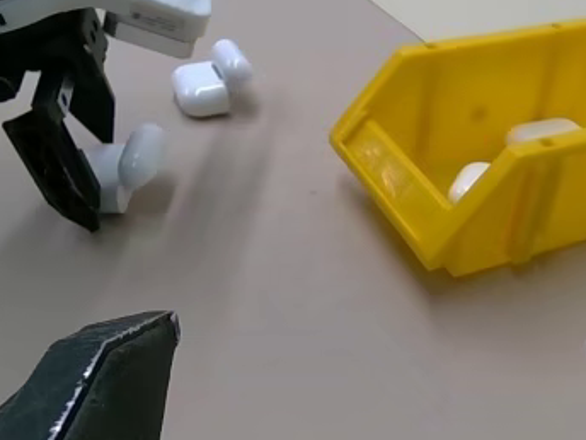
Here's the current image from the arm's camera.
Work out how far the spot at pixel x=361, y=335 is from the camera's viewpoint.
Answer:
About 295 mm
Work out how far the spot at pixel x=401, y=401 is from the camera's viewpoint.
Answer:
About 265 mm
Work out how far the spot at pixel x=118, y=367 is from the camera's viewpoint.
Answer:
About 75 mm
Work out how far the spot at pixel x=467, y=374 is from the camera's viewpoint.
Answer:
About 275 mm
Work out how far the spot at pixel x=401, y=195 is from the camera's viewpoint.
Answer:
About 329 mm
Work out how far the spot at pixel x=38, y=399 is from the camera's viewpoint.
Answer:
About 66 mm
Now find how far the spot at pixel x=401, y=195 is from the spot at pixel x=118, y=367.
Answer:
About 265 mm
